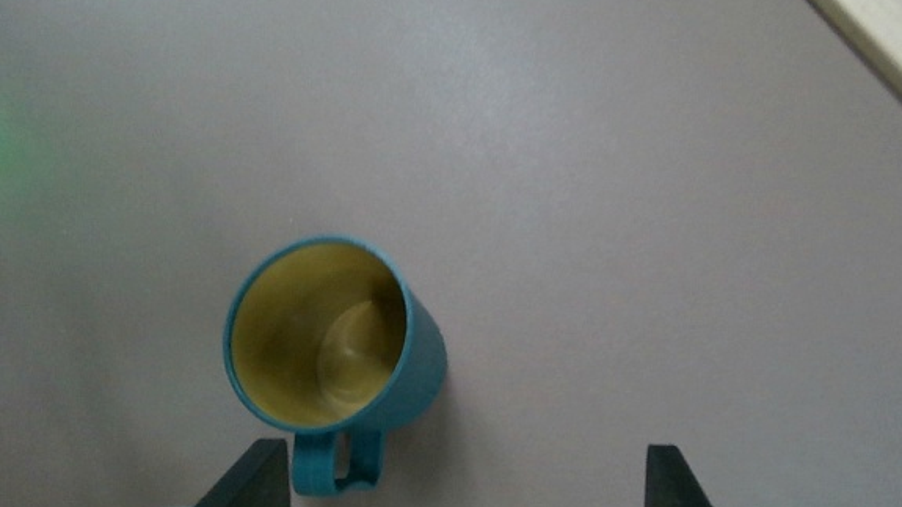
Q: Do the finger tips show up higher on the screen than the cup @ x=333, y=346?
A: No.
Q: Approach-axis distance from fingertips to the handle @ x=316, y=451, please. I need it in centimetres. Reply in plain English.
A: For the fingertips to be even with the handle @ x=316, y=451, the arm must advance 8.2 cm.
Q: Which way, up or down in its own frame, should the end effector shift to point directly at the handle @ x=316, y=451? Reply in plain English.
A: For pointing at the handle @ x=316, y=451, the required vertical shift in the tool frame is down.
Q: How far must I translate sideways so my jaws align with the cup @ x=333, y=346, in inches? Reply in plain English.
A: The horizontal offset in the image from the tool tip to the cup @ x=333, y=346 is 3.5 in left.
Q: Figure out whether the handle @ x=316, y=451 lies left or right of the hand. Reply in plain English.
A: In this image, the handle @ x=316, y=451 sits on the gripper's left.
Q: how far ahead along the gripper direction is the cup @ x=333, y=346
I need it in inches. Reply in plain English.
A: Along the gripper's pointing direction, the cup @ x=333, y=346 lies ahead of the fingertips by 7.3 in.
